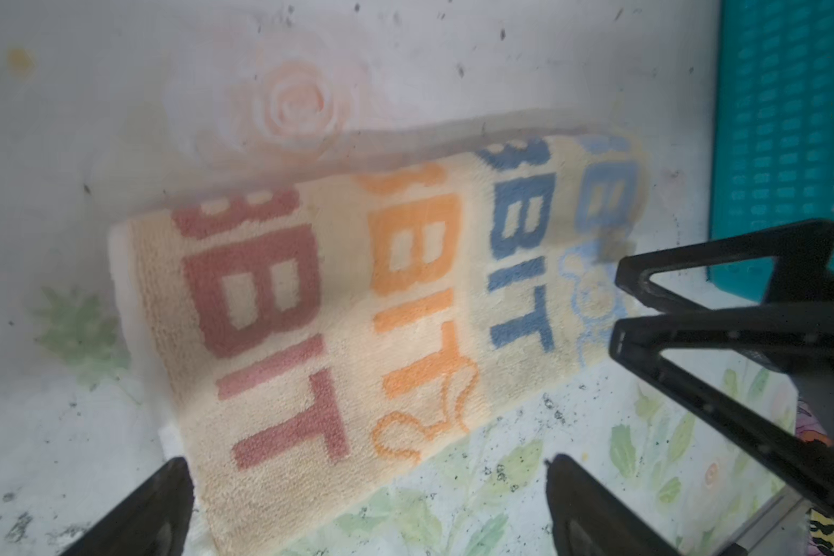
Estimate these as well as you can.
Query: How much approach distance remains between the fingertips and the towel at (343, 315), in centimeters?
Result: 6.1 centimeters or so.
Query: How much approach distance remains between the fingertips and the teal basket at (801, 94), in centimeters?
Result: 19.6 centimeters or so.
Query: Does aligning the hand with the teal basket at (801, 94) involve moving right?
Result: Yes.
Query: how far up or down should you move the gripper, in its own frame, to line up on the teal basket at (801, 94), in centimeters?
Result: Move 8.0 centimeters up.
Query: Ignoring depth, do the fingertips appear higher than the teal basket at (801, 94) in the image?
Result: No.
